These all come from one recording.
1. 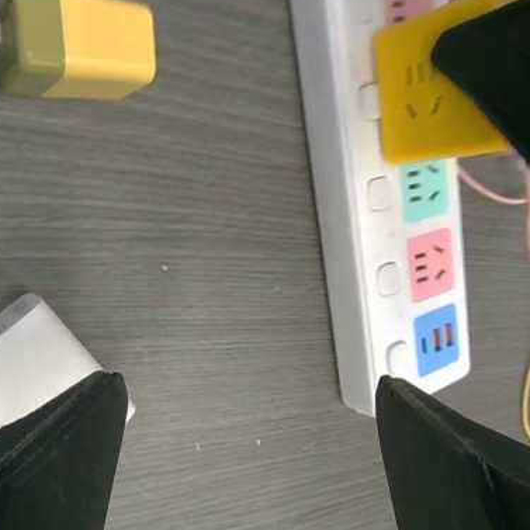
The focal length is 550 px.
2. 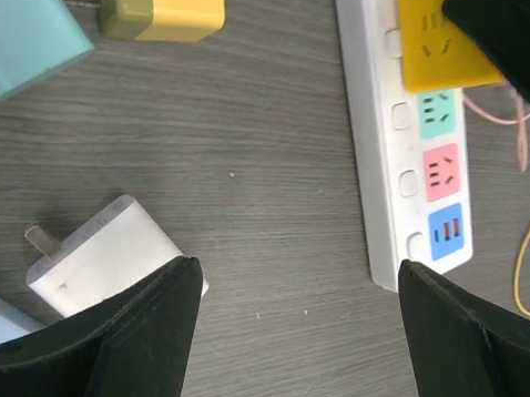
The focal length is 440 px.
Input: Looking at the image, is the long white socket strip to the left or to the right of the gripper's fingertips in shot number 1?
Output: right
